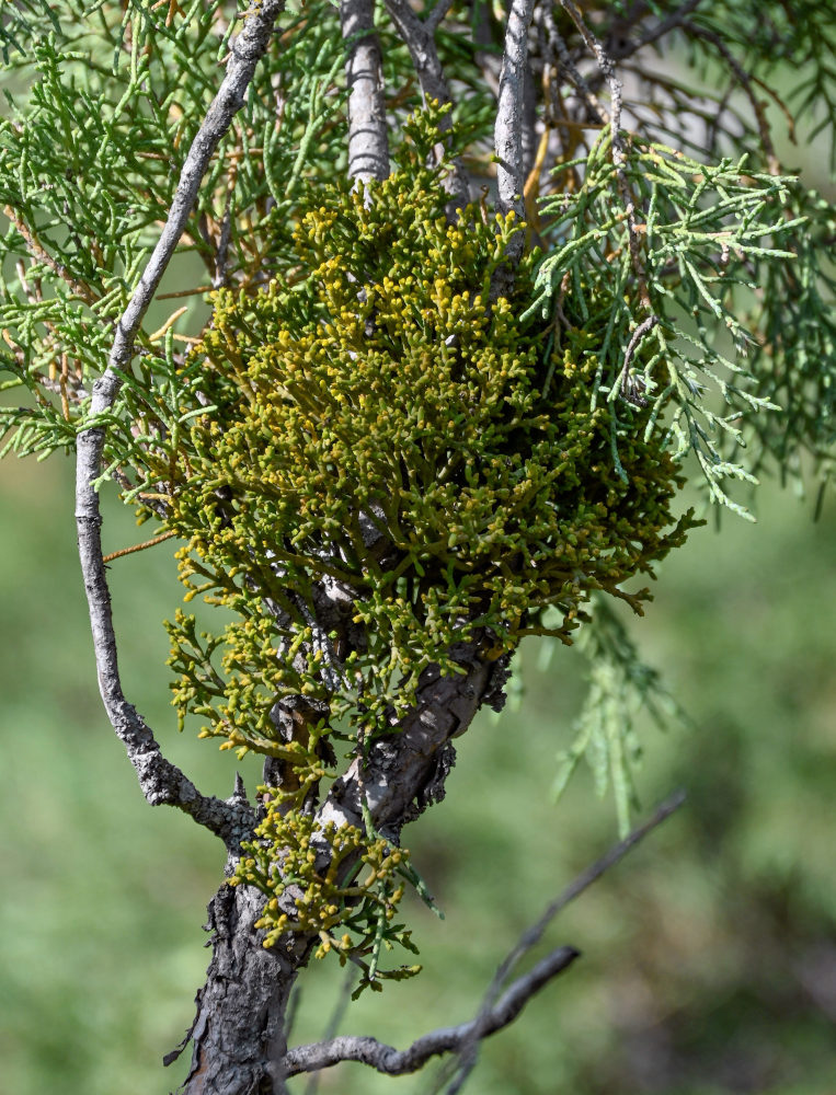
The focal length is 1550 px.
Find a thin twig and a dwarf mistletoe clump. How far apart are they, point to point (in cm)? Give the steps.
Thin twig: pixel (431, 1039), depth: about 24.1 cm
Dwarf mistletoe clump: pixel (389, 486), depth: about 26.3 cm
Offset across the image: about 8.7 cm
Depth offset = 26.3 - 24.1 = 2.2 cm
Straight-line distance = sqrt(offset across the image^2 + depth offset^2) = sqrt(8.7^2 + 2.2^2) = 9.0 cm
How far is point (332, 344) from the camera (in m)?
0.27
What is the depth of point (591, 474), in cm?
27.9
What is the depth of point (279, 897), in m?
0.27
